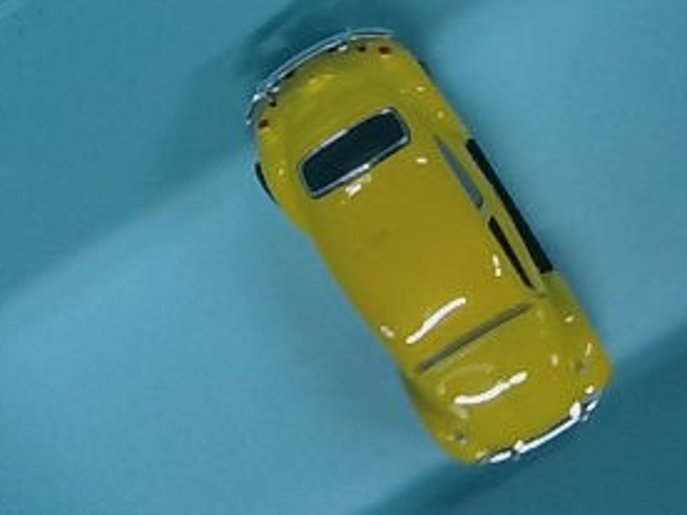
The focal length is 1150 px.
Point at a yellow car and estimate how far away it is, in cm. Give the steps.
Position in the image: (372, 162)
Edge pixels: (298, 58), (552, 435)
Apparent size = sqrt((552 - 298)**2 + (435 - 58)**2) = 455 px
Physical size ~ 10.6 cm
Depth = focal length * physical size / apparent size = 1150 * 10.6 / 455 = 26.8 cm
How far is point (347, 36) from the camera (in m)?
0.264
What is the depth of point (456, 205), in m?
0.249
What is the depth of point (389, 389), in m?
0.293
